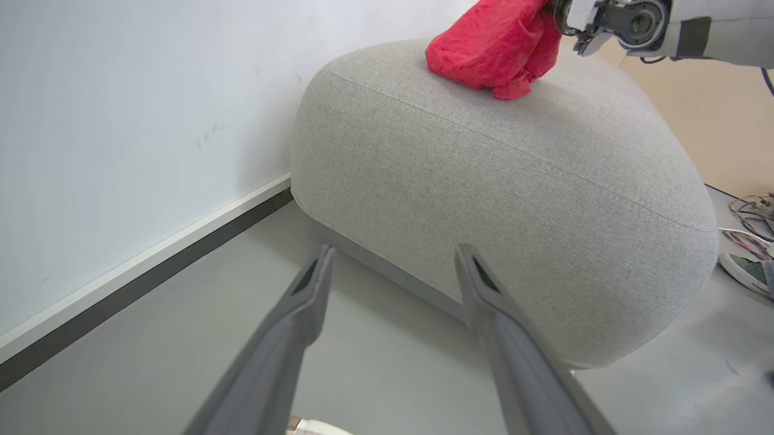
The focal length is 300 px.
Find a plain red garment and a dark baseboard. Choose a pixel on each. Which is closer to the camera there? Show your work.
Plain red garment: at (496, 52), depth: about 30.8 cm
Dark baseboard: at (141, 284), depth: about 42.1 cm
Compare the depths: 30.8 < 42.1
Closer: plain red garment
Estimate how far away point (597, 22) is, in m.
0.28
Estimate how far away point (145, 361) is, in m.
0.37
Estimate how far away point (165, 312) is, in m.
0.42
